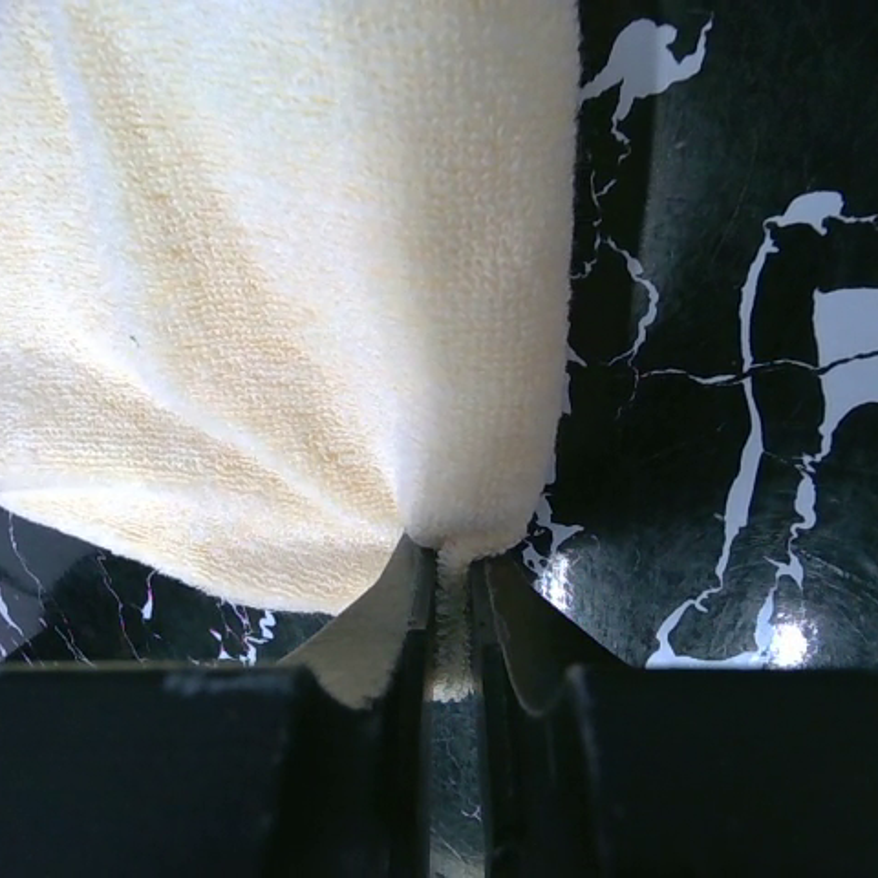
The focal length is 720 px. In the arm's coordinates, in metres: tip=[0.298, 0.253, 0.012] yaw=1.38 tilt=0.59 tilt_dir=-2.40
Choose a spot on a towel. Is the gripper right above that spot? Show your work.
Towel: pixel (222, 264)
Spot straight below the gripper: (464, 528)
Gap right in the picture ≈ -0.043 m
Gap up in the picture ≈ 0.055 m
Picture right, in the arm's axes = (cos(yaw), sin(yaw)) = (cos(1.38), sin(1.38)) = (0.190, 0.982)
Picture up, in the arm's axes = (-sin(yaw), cos(yaw)) = (-0.982, 0.190)
Move = gap right × picture right + gap up × picture up = -0.043 × (0.190, 0.982) + 0.055 × (-0.982, 0.190) = (-0.062, -0.032) m
New position = tip + move = (0.298, 0.253) + (-0.062, -0.032) = (0.236, 0.221) m
Distance to move = √((-0.062)² + (-0.032)²) = 0.070 m
Lined up (within 0.02 m)? 0.070 ≥ 0.02, so no
